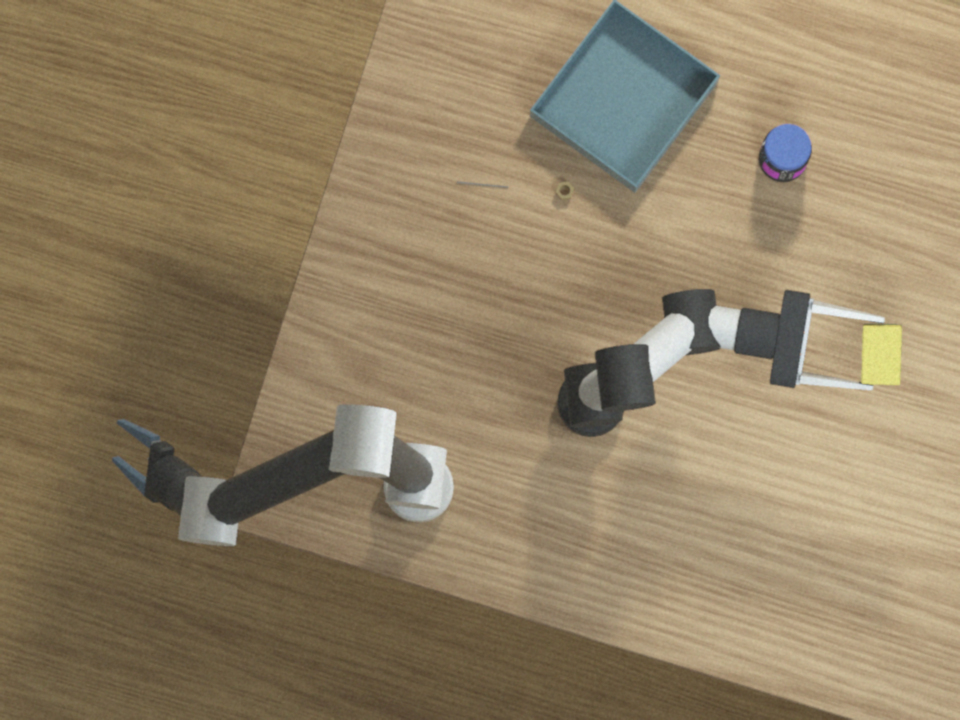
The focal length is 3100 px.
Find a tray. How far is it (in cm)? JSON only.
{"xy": [624, 95], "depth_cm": 492.7}
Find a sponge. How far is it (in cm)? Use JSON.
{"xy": [881, 354], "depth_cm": 465.7}
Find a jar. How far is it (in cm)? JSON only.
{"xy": [785, 153], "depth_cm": 481.7}
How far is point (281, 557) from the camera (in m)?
5.687
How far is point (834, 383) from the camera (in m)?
4.677
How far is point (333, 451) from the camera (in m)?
4.259
